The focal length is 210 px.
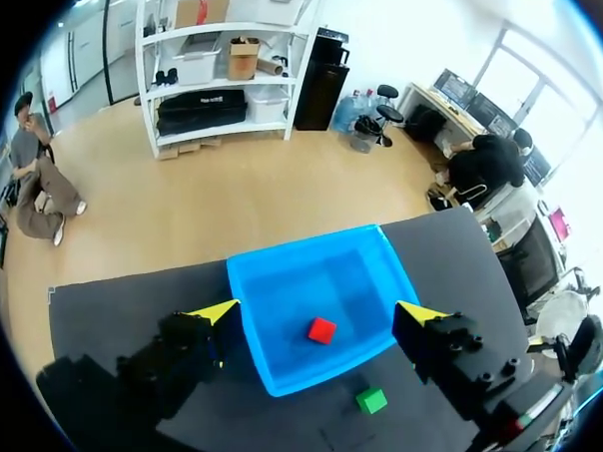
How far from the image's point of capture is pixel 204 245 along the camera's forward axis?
3.469 feet

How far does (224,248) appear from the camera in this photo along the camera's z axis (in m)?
1.07

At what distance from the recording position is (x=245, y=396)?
7.96 inches

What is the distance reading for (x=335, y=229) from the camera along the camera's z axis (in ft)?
4.18

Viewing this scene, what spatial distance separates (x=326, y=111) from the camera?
167.0 centimetres

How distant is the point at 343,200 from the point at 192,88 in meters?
1.29

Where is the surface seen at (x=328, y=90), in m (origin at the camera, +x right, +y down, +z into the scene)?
(0.208, -1.132, 1.478)

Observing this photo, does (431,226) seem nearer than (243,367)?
No

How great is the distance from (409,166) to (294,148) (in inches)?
47.52

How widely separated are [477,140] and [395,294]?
1.70 m

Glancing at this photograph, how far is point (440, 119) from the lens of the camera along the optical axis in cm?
198.9

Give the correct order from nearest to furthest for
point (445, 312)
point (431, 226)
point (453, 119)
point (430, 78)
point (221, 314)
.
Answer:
point (221, 314), point (445, 312), point (431, 226), point (453, 119), point (430, 78)

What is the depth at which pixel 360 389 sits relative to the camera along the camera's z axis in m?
0.23

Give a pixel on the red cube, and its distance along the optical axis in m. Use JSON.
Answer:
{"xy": [321, 329], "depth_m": 0.244}

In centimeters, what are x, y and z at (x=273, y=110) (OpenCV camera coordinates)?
(-23.0, -88.0, 142.1)

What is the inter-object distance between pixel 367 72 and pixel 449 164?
1171 millimetres

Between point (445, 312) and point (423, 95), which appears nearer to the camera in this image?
point (445, 312)

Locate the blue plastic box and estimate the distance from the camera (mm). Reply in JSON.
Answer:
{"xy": [288, 293], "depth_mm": 292}

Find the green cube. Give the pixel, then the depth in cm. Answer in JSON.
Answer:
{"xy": [370, 400], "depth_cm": 19.9}

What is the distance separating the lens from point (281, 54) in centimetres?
130.4
